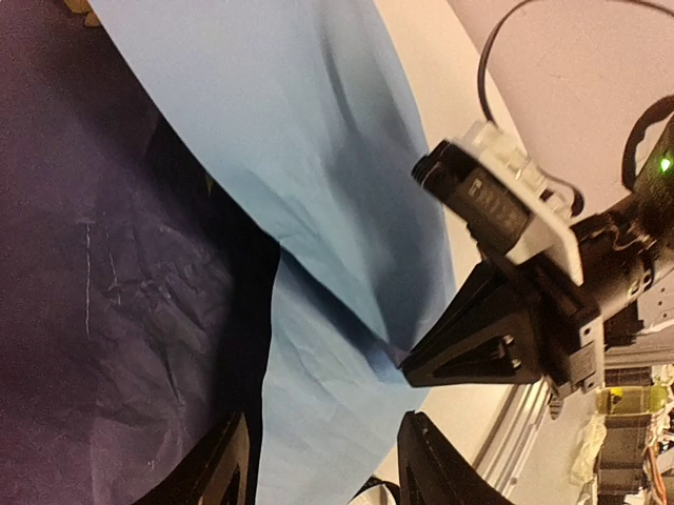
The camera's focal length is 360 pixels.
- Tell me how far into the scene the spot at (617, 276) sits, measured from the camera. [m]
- 0.148 m.
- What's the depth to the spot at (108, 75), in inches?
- Approximately 6.6 in.
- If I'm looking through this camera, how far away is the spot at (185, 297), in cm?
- Roughly 17.9 cm from the viewpoint.
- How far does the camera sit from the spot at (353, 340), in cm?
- That's 23.5 cm.
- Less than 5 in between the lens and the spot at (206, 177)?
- no
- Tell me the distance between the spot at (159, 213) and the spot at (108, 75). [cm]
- About 9.1 cm, straight-line.
